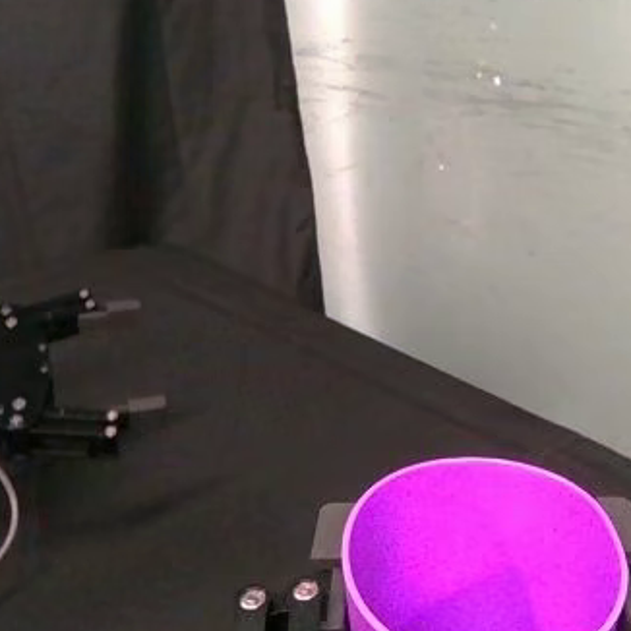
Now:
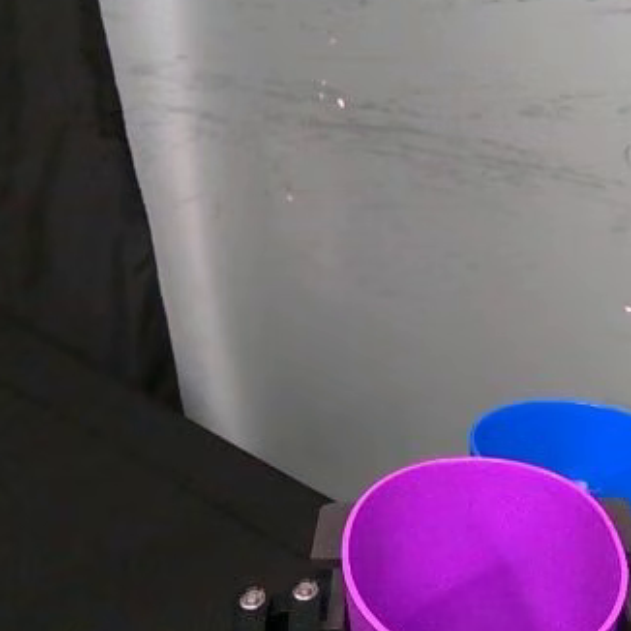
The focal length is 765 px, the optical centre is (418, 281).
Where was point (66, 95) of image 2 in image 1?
[251, 72]
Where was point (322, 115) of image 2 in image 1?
[478, 92]
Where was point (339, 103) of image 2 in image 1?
[496, 81]
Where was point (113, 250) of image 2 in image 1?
[281, 210]
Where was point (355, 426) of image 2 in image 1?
[489, 375]
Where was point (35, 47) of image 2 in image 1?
[229, 29]
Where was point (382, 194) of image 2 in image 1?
[531, 162]
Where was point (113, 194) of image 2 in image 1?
[284, 160]
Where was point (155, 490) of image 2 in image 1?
[368, 390]
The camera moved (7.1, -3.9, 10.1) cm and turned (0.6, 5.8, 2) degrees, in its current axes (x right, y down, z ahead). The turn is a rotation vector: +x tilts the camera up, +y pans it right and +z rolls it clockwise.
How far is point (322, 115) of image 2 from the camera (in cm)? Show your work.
Match in image 1: (478, 92)
Lens distortion: small
Without the rotation = (478, 92) rotated by (-0.6, -5.8, -2) degrees = (394, 100)
Shift in x = 394 - 322 = 72 px
Pixels from centre = 394 - 418 = -24 px
Depth = (focal length * move right - pixels from centre * move ahead) / shift = (765 * 7.1 - (-24) * 10.1) / 72 = (5431.5 - (-242.4)) / 72 = 5673.9 / 72 = 78.8 cm
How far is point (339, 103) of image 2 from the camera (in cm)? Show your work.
Match in image 1: (496, 81)
Lens distortion: small
Without the rotation = (496, 81) rotated by (-0.6, -5.8, -2) degrees = (411, 89)
Shift in x = 411 - 339 = 72 px
Pixels from centre = 411 - 418 = -7 px
Depth = (focal length * move right - pixels from centre * move ahead) / shift = (765 * 7.1 - (-7) * 10.1) / 72 = (5431.5 - (-70.7)) / 72 = 5502.2 / 72 = 76.4 cm
